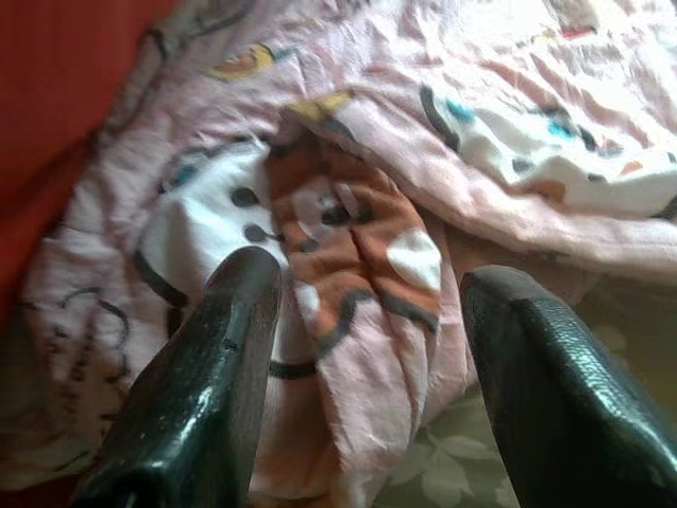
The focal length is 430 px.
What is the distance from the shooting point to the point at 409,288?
0.751 ft

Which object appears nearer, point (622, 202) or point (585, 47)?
point (622, 202)

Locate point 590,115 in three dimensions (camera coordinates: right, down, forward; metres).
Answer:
(0.219, -0.121, 0.372)

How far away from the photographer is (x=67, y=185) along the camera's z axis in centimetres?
32.9

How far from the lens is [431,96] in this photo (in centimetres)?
29.9

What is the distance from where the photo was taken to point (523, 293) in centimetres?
7.7

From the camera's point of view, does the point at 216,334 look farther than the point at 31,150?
No

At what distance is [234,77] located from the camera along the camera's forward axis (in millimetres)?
393

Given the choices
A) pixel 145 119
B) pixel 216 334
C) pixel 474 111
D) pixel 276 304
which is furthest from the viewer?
pixel 145 119

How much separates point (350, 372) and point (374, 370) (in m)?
0.012

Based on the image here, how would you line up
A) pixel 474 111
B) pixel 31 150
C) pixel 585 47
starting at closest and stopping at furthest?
pixel 31 150 → pixel 474 111 → pixel 585 47

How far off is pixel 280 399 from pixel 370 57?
12.24 inches

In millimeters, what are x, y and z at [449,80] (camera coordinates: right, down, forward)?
(90, -145, 358)

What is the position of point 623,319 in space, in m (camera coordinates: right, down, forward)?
(0.199, 0.047, 0.299)

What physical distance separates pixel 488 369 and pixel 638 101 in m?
0.425

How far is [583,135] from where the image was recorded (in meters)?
0.358

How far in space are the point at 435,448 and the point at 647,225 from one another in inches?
7.80

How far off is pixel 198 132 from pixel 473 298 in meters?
0.301

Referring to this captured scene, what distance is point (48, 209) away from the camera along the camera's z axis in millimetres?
317

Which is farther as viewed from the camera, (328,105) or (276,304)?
(328,105)

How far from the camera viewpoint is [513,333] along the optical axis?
7.2 cm

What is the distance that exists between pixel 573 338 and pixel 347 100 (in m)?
0.263

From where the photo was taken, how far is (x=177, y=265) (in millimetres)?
268
